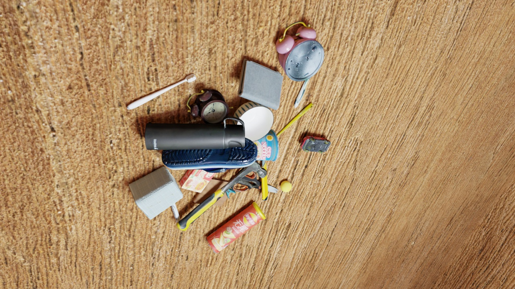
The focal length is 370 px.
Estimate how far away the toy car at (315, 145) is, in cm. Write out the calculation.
Edges: (301, 143), (330, 145)
True size parallel to the image plane ≈ 9.5 cm
Size in pixels = sqrt((330 - 301)^2 + (145 - 143)^2) = 29 px
Depth = focal length * true size / size in pixels = 370 * 9.5 / 29 = 121.2 cm
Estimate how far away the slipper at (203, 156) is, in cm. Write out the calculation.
Edges: (164, 165), (257, 151)
True size parallel to the image plane ≈ 25.3 cm
Size in pixels = sqrt((257 - 164)^2 + (165 - 151)^2) = 94 px
Depth = focal length * true size / size in pixels = 370 * 25.3 / 94 = 99.6 cm
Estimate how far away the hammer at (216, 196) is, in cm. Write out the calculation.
Edges: (176, 225), (261, 167)
True size parallel to the image plane ≈ 31.8 cm
Size in pixels = sqrt((261 - 176)^2 + (225 - 167)^2) = 103 px
Depth = focal length * true size / size in pixels = 370 * 31.8 / 103 = 114.2 cm
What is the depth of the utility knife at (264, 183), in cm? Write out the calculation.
Edges: (263, 160), (265, 200)
True size parallel to the image plane ≈ 13.3 cm
Size in pixels = sqrt((265 - 263)^2 + (200 - 160)^2) = 40 px
Depth = focal length * true size / size in pixels = 370 * 13.3 / 40 = 123.0 cm
